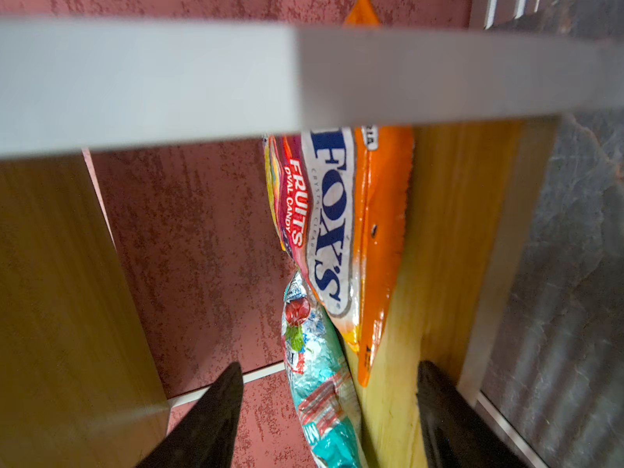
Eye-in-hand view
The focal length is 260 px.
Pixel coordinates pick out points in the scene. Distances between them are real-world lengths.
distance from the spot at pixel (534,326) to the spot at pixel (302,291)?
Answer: Straight line: 19.8 centimetres.
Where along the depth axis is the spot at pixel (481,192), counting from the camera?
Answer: About 6.4 centimetres.
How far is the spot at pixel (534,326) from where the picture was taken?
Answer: 21.3 centimetres, roughly.
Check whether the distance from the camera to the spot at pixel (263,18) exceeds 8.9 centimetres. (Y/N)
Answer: Y
